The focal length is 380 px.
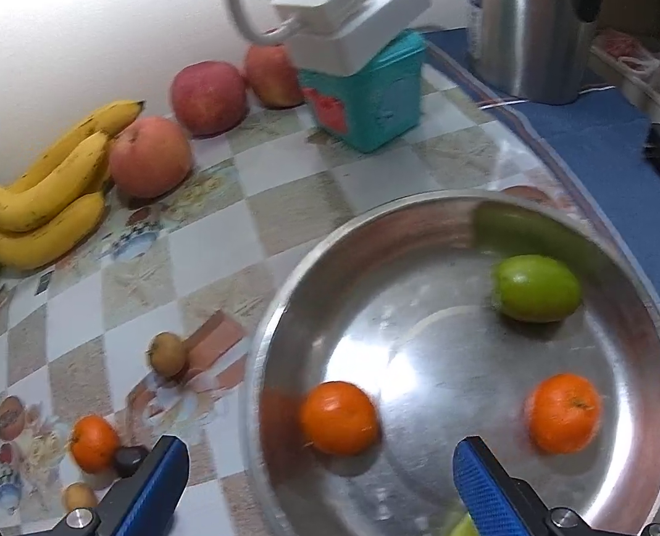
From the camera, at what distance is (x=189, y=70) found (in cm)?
31.1

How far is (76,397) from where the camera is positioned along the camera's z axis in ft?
0.725

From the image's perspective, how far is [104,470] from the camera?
0.176 m

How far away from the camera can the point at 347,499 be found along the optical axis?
164 mm

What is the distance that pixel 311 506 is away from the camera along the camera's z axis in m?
0.153

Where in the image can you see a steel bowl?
[654, 347]

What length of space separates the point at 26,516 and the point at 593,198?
1.674ft

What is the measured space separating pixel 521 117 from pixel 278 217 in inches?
9.27

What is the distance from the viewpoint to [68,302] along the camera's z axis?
26.6 centimetres

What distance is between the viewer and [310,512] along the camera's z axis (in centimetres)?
15.0

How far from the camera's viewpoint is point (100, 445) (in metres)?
0.176

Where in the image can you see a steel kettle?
(530, 2)

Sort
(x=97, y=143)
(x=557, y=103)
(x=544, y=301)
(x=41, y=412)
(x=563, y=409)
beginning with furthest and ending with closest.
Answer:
(x=557, y=103) > (x=97, y=143) > (x=41, y=412) > (x=544, y=301) > (x=563, y=409)

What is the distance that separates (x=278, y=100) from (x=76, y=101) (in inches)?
9.20

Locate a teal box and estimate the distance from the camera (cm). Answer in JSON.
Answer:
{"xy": [370, 94], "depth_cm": 24.2}

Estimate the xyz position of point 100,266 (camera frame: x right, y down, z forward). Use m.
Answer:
(-0.192, -0.009, 0.279)

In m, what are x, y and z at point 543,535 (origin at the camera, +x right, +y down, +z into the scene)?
(0.048, 0.055, 0.057)

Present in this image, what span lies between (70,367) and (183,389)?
111mm

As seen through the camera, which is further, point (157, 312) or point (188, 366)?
point (157, 312)

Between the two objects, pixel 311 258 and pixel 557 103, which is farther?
pixel 557 103
